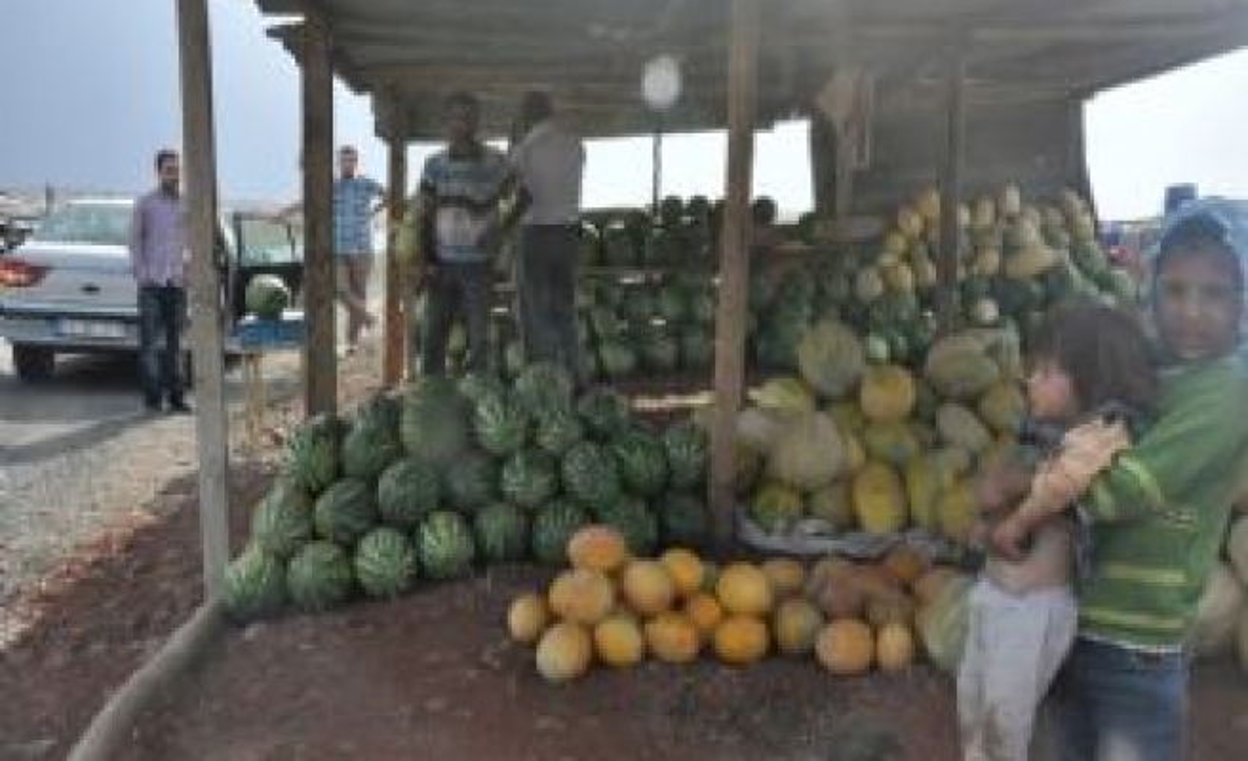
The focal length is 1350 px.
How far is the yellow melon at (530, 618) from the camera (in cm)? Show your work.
Edges: (528, 591), (528, 644)
True size ≈ 20.7 cm
Size in pixels = 644 - 591 = 53 px
Depth = focal length * true size / size in pixels = 1350 * 20.7 / 53 = 527.3 cm
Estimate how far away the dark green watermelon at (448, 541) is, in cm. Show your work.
Edges: (444, 510), (444, 579)
True size ≈ 30.4 cm
Size in pixels = 579 - 510 = 69 px
Depth = focal length * true size / size in pixels = 1350 * 30.4 / 69 = 594.8 cm
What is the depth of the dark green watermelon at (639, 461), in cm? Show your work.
Edges: (639, 428), (639, 495)
True size ≈ 30.7 cm
Size in pixels = 495 - 428 = 67 px
Depth = focal length * true size / size in pixels = 1350 * 30.7 / 67 = 618.6 cm
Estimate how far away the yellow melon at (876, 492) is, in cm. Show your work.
Edges: (880, 461), (880, 534)
True size ≈ 32.1 cm
Size in pixels = 534 - 461 = 73 px
Depth = focal length * true size / size in pixels = 1350 * 32.1 / 73 = 593.6 cm
